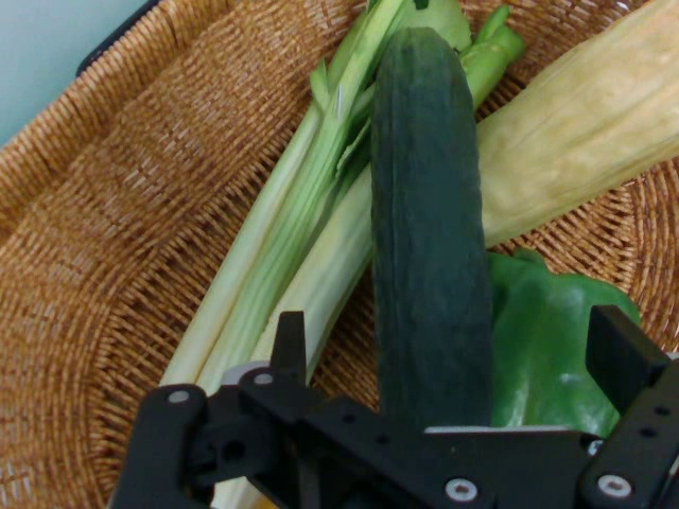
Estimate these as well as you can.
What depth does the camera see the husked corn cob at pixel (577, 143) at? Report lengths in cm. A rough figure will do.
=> I'd say 23 cm.
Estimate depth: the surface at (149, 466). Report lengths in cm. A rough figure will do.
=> I'd estimate 11 cm.
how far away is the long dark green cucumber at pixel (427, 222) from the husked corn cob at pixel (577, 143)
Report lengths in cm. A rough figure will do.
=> It comes to 7 cm.
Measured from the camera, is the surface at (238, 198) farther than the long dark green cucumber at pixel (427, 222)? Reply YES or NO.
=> YES
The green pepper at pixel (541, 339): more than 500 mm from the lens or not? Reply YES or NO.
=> NO
